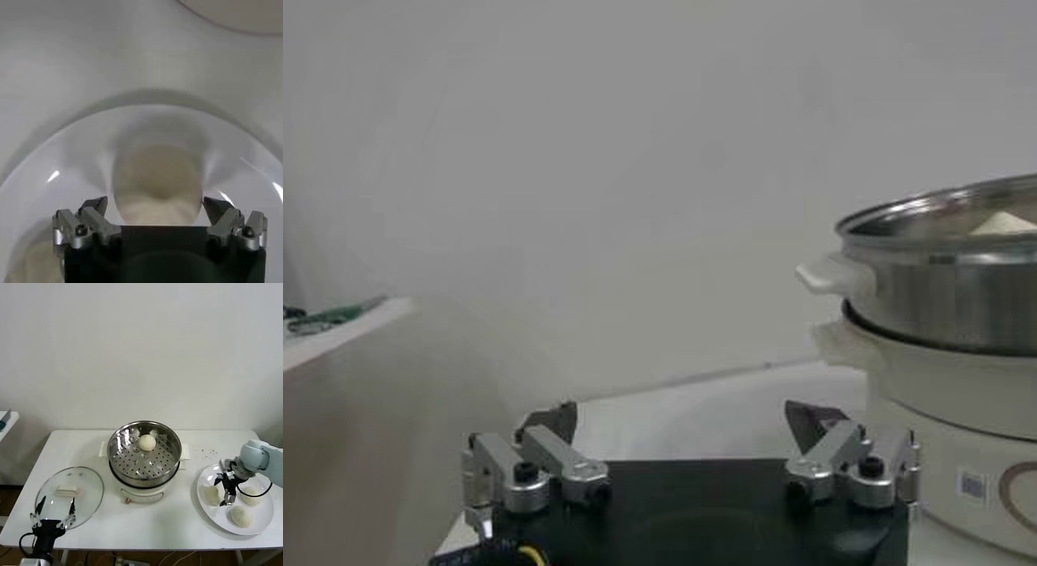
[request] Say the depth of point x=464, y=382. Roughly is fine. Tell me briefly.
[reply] Close to 769mm.
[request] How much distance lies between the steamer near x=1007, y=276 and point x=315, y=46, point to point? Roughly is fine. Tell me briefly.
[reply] Around 831mm.
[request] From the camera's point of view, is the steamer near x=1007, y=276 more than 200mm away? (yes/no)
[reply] yes
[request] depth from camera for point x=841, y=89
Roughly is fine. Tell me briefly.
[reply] Close to 667mm.
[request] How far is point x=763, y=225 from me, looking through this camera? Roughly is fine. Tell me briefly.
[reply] 706mm from the camera.
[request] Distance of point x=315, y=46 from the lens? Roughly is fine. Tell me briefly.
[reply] Close to 691mm.
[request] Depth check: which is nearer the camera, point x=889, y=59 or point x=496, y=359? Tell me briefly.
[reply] Point x=889, y=59, it seems.
